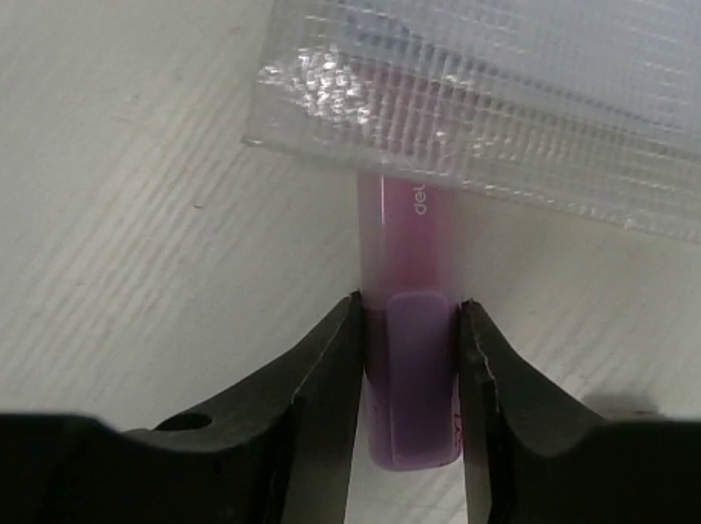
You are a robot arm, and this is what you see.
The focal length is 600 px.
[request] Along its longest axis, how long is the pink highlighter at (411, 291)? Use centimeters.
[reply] 6.3 cm
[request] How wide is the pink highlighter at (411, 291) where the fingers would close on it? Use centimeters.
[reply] 2.0 cm
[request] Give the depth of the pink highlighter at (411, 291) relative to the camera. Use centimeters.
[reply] 13.2 cm
